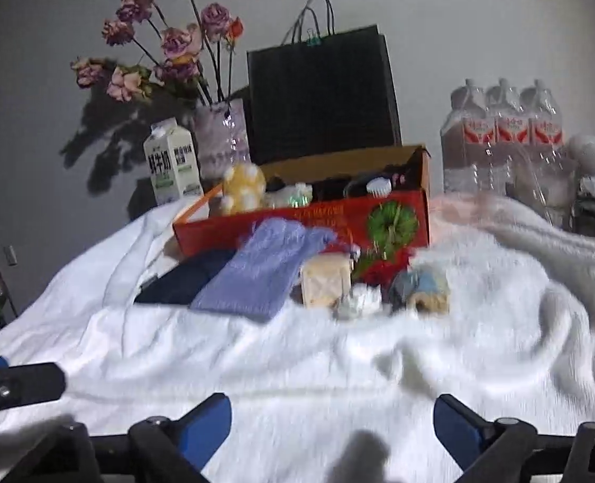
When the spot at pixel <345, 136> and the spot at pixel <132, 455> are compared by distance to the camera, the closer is the spot at pixel <132, 455>.
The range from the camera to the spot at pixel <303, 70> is 25.2 inches.
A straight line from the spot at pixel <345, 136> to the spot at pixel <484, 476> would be 24.6 inches long.
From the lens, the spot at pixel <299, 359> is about 9.7 inches away.
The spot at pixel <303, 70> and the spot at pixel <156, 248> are 15.0 inches apart.
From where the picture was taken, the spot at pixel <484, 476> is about 2.3 inches away.
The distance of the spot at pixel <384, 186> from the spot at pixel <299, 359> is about 14.1 inches.
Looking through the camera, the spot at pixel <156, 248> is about 21.9 inches away.
